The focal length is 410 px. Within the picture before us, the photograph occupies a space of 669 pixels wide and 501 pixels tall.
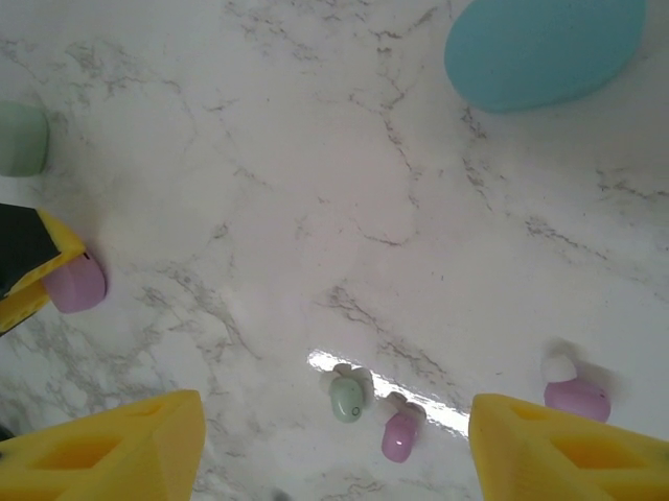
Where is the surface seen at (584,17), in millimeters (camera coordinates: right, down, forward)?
(76, -72, 124)

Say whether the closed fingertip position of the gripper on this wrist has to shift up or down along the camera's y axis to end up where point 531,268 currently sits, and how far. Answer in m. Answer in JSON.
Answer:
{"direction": "up", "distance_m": 0.028}

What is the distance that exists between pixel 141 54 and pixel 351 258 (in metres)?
0.198

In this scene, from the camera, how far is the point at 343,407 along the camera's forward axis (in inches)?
7.72

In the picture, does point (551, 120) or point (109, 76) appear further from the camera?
point (109, 76)

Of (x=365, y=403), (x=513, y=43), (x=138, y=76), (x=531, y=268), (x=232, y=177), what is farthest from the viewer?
(x=138, y=76)

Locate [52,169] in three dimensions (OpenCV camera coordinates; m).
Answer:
(-0.232, -0.066, 0.331)

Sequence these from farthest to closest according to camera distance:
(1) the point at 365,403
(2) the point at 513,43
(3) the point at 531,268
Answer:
(1) the point at 365,403, (3) the point at 531,268, (2) the point at 513,43

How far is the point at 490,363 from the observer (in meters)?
0.173

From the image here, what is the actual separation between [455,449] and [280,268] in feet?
0.404

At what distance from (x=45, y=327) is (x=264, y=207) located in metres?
0.276

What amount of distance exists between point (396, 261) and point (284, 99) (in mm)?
102

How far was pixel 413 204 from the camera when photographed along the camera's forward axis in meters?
0.183

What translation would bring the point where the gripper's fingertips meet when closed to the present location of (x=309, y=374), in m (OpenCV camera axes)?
(-0.015, 0.031, 0.127)

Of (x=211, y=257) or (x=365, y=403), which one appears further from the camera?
(x=211, y=257)

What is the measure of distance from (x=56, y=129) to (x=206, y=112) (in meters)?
0.168

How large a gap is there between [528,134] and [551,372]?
0.093 metres

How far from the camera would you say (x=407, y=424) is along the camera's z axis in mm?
187

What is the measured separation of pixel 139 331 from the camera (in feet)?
0.962

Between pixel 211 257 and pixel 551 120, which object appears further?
pixel 211 257

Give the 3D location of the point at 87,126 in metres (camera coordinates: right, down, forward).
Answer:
(-0.186, -0.092, 0.302)

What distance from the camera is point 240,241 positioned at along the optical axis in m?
0.237

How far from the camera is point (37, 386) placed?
0.381m

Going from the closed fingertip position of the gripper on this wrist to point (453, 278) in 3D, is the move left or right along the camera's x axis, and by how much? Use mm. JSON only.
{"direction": "right", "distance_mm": 50}

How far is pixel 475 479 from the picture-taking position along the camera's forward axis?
18.1 cm

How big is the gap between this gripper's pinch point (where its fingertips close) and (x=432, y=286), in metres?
0.100

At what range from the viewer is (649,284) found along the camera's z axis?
143 mm
